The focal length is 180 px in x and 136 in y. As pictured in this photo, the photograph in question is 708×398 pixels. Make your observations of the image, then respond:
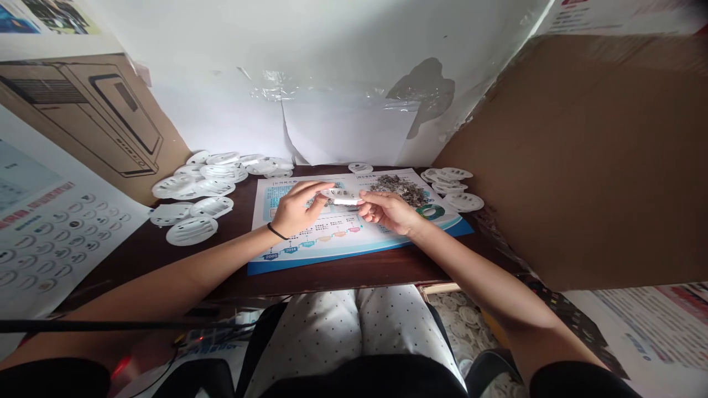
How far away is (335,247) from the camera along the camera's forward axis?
30.3cm

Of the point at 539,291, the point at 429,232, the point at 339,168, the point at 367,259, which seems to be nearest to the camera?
the point at 429,232

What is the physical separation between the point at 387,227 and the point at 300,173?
0.326 m

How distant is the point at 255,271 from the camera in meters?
0.262

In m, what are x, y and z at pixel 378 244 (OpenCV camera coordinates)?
(0.044, 0.106, 0.314)

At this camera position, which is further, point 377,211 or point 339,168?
point 339,168

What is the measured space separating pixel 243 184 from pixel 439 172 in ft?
1.572

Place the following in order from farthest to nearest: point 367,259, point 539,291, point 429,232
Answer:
point 539,291 > point 367,259 > point 429,232

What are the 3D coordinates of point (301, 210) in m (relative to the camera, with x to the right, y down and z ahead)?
(-0.078, 0.021, 0.263)

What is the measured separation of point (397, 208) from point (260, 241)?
211 millimetres

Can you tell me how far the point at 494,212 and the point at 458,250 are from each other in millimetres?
204

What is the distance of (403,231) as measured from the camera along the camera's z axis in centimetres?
27.7

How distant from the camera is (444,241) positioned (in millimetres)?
260

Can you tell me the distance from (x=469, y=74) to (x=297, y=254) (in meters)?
0.543

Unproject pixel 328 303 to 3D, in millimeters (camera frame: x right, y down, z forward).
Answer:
(-56, 303, 389)

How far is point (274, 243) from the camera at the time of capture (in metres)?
0.271

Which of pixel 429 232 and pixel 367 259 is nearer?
pixel 429 232

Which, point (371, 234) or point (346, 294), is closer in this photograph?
point (371, 234)

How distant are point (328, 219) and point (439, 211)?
25.0cm

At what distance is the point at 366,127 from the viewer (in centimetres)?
41.9

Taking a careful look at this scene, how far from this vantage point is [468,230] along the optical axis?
0.364 m

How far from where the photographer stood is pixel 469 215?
15.59 inches

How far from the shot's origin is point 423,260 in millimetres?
308
